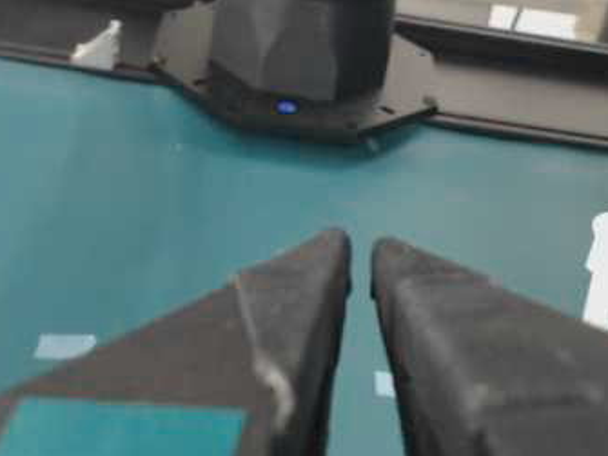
**please estimate depth for the point at <363, 39>
I need it in centimetres. Roughly is fine.**
79 centimeters

**Which is at less depth: the point at <316, 286> or the point at <171, 191>?**
the point at <316, 286>

**What's the length of the vector from the point at <22, 0> to the point at <547, 191> (centimetres)? Roughly is fine.**
43 centimeters

**Is the point at <127, 35> less than 40 centimeters away from where the picture was taken?**
no

**What's the range from the camera to the point at <547, 191> (centimetres)? Roughly is fine.**
79 centimeters

**distance from camera to the point at <458, 257> (centimetres)? Roughly is fine.**
70 centimeters

**More than 39 centimeters between the camera and the point at <22, 0>?**
yes

